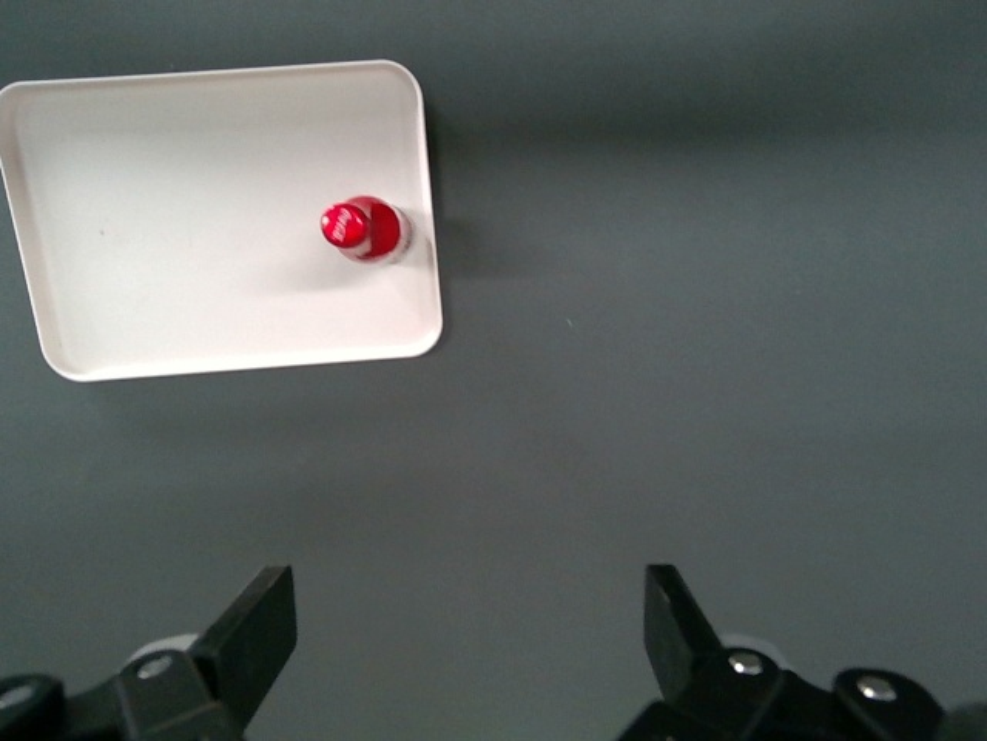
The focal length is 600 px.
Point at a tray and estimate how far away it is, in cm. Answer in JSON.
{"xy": [187, 215], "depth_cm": 54.5}
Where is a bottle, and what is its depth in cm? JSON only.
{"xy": [361, 232], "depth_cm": 38.5}
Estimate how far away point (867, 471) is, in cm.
63.5
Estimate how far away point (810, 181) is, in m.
0.57
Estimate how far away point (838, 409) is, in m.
0.62
